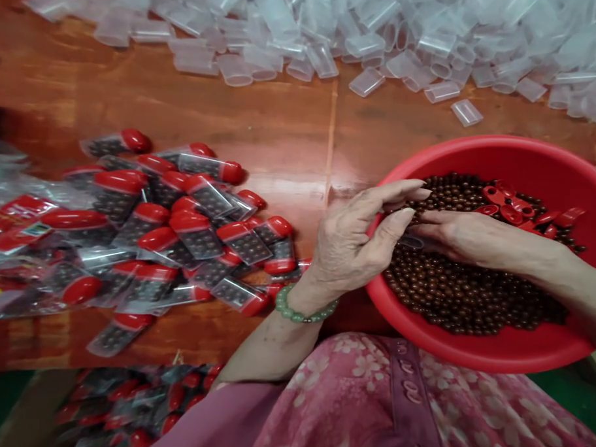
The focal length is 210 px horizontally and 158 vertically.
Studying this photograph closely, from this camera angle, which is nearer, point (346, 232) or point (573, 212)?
point (346, 232)

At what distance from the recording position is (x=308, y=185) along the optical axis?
1.080 ft

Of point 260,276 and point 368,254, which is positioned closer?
point 368,254

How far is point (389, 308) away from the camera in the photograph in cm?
17.8

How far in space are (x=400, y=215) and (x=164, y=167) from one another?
316 mm

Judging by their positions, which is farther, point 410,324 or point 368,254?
point 410,324

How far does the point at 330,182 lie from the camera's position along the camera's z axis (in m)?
0.324

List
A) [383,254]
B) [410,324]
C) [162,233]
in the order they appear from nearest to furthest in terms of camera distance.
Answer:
[383,254], [410,324], [162,233]

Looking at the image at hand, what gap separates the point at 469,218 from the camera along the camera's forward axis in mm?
168

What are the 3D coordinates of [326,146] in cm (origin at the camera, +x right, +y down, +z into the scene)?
(4.4, -15.8, 33.6)

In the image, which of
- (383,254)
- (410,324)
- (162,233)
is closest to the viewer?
(383,254)

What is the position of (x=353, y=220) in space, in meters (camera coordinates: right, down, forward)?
(0.036, -0.003, 0.137)

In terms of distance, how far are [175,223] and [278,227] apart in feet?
0.349

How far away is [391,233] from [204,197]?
247 mm

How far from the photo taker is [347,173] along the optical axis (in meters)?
0.323

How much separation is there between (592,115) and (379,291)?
57.0 cm

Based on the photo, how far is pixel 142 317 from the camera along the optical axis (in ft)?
1.102

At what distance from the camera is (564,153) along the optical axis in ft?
0.525

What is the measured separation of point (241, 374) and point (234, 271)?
0.144 metres

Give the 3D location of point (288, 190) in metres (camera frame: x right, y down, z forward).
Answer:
(-0.012, -0.065, 0.336)

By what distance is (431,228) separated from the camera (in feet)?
0.640

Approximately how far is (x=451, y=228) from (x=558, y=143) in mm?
379

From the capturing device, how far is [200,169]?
13.68 inches
